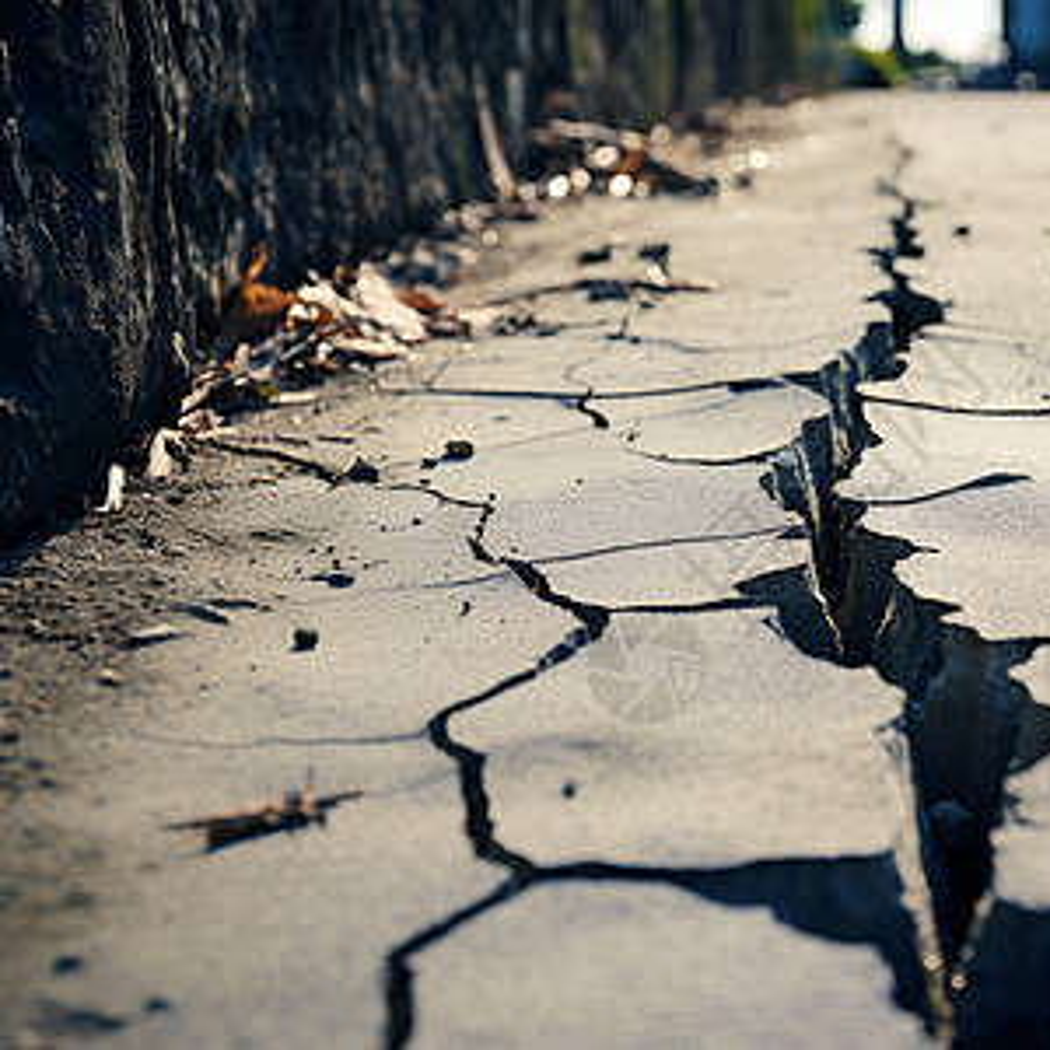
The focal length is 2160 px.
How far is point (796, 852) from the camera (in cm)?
83.3
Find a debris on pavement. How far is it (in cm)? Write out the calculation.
Location: (264, 817)
Edges: (166, 827), (362, 792)
Size in the image = √((362 − 166)² + (827 − 792)²) = 199 px
Physical size ≈ 8.0 cm
Depth = focal length × physical size ÷ size in the image = 2160 × 8.0 ÷ 199 = 86.8 cm
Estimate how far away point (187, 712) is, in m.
0.957
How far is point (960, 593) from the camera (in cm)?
105.3
